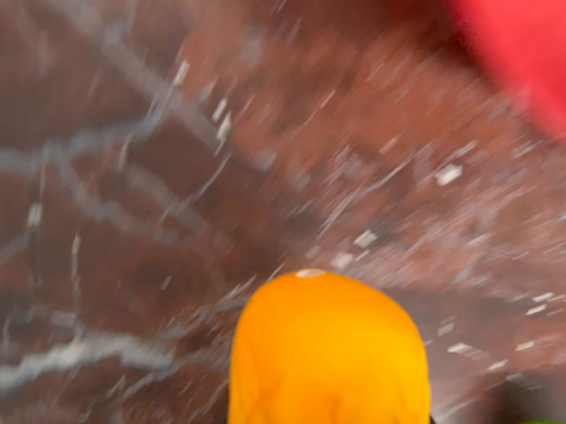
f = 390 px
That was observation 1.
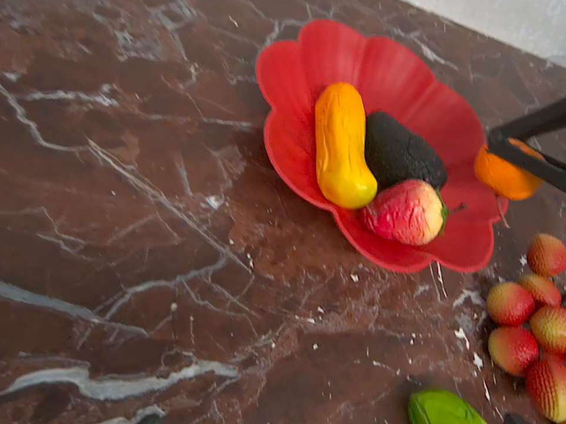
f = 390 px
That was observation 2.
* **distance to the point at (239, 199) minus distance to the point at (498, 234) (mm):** -92
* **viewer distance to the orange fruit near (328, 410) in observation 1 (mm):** 68
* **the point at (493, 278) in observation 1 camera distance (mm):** 150
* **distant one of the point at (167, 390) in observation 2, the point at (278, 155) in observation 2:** point at (278, 155) in observation 2
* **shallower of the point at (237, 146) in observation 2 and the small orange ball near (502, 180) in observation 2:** small orange ball near (502, 180) in observation 2
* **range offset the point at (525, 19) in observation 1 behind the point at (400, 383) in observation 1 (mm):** 84
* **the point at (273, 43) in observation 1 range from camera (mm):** 138
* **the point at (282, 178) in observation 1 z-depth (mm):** 137
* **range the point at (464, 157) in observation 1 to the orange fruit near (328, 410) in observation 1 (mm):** 117
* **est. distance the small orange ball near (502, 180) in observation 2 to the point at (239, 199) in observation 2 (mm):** 202
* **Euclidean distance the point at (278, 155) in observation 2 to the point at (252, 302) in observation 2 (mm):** 98
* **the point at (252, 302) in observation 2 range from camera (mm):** 279
